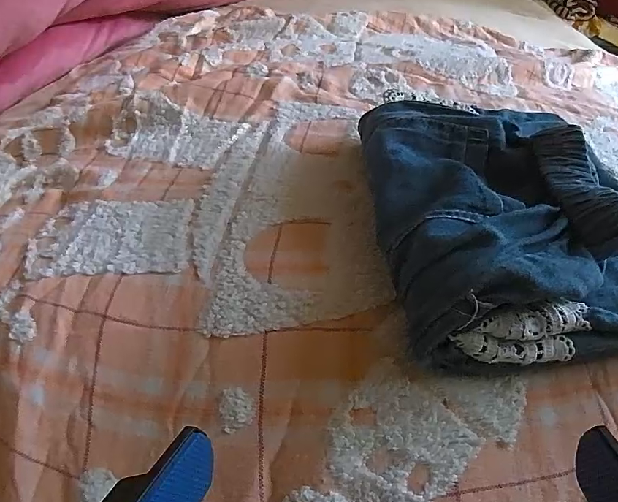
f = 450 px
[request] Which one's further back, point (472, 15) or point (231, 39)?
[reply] point (472, 15)
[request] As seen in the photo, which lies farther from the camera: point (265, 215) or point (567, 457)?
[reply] point (265, 215)
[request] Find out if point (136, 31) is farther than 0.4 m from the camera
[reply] Yes
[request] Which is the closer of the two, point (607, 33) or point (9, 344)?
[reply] point (9, 344)
